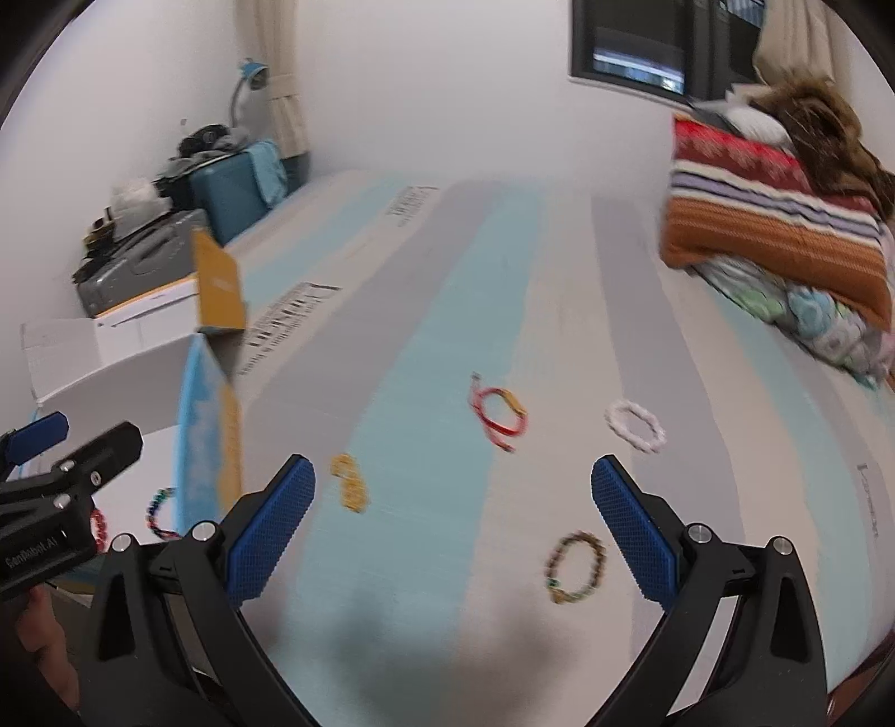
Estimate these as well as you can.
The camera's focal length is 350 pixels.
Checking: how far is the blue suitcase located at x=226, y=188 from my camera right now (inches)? ~31.5 inches
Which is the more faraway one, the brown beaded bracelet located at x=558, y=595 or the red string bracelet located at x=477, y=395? The red string bracelet
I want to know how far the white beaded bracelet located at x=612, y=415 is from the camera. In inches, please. ~14.5 inches
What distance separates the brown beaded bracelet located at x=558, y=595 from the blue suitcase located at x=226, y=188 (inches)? ~48.7 inches
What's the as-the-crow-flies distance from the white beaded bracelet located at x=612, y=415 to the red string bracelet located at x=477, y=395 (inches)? ~6.4 inches
